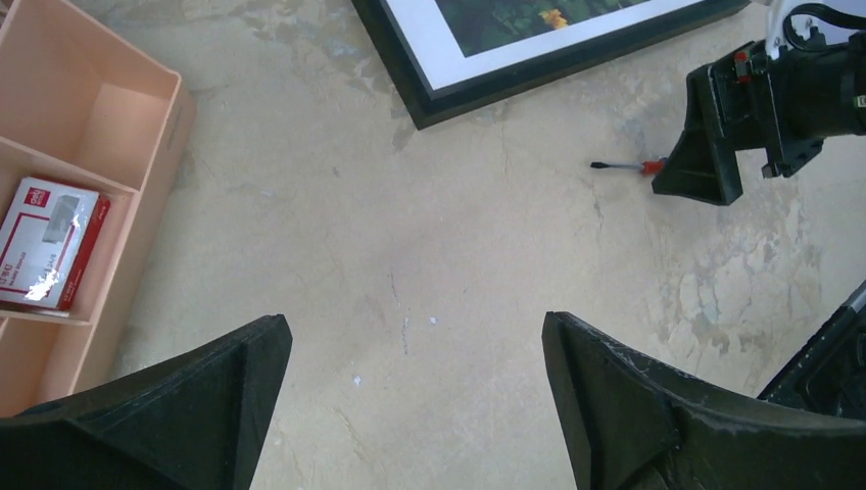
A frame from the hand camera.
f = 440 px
For the fingers to line up with the small red-and-white box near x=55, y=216, the hand should shift 208 millimeters left.
Measured left/right from the fingertips, the screwdriver sits 208 millimeters right.
The approach-axis offset between the TCP and the screwdriver is 254 millimeters.
Measured along the approach axis, the fingertips are short of the small red-and-white box by 97 millimeters.
